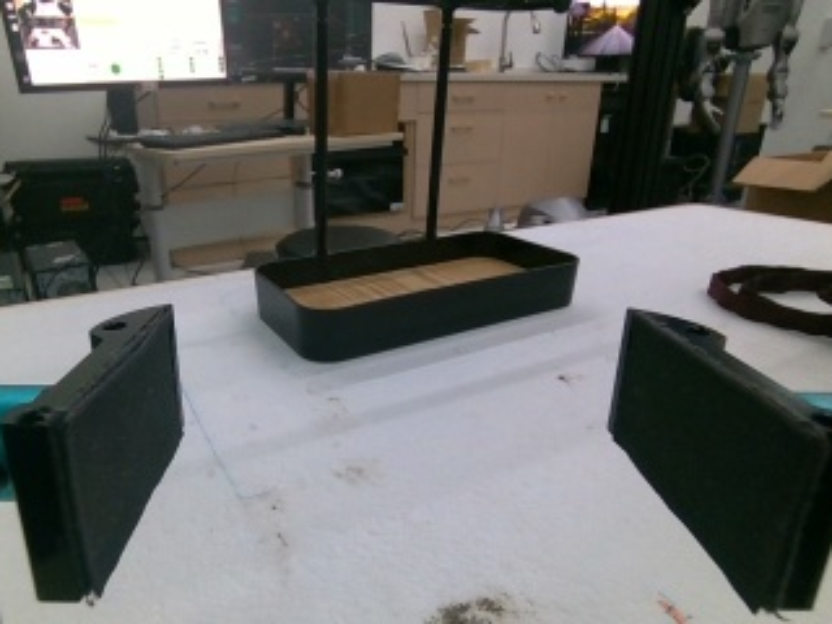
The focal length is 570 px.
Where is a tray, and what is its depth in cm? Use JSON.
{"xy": [414, 295], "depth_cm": 30.8}
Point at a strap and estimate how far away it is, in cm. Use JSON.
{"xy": [789, 284], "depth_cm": 38.4}
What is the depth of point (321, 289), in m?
0.379
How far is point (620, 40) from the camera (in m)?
3.359
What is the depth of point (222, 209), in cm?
193.6
